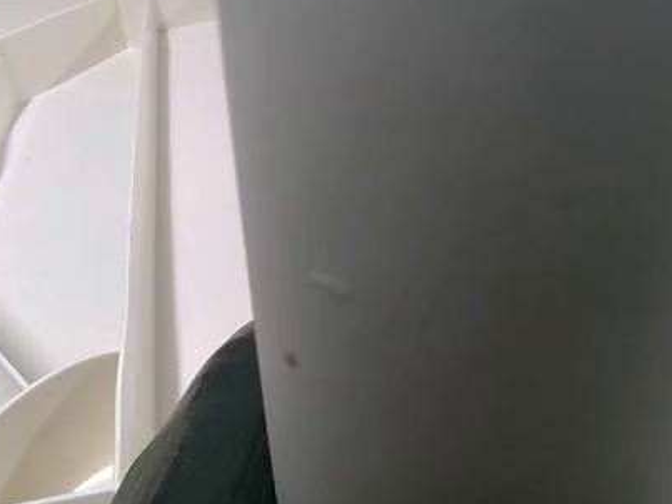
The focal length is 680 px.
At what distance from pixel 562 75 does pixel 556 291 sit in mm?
16

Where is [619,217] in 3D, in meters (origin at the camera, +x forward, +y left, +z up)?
(0.046, -0.020, 0.002)

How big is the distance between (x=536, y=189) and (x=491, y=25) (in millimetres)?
11

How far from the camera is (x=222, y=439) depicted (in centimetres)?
6.1

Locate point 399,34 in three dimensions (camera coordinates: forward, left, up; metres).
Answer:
(0.044, -0.004, 0.014)

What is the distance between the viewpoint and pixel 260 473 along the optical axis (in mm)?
59

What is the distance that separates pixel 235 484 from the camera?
0.06 m

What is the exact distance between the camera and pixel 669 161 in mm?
44

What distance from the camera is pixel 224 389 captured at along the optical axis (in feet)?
0.22

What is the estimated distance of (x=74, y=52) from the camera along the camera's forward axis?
0.36 meters

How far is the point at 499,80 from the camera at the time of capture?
43mm

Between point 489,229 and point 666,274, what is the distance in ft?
0.05

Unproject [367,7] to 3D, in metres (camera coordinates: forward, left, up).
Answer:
(0.044, -0.002, 0.016)

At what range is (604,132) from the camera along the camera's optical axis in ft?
0.14

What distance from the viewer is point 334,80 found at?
47 mm
